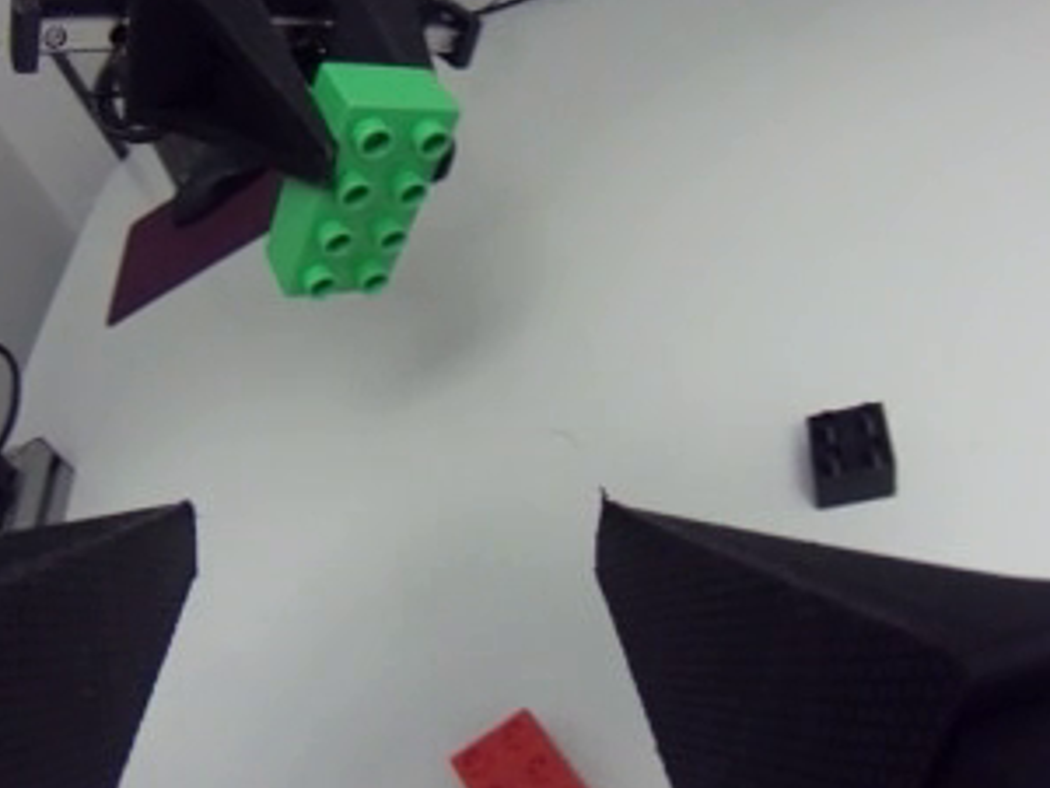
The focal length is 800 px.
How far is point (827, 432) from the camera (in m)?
0.259
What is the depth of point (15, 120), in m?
2.611
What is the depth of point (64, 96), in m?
2.630
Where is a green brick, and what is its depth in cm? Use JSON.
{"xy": [362, 183], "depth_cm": 19.0}
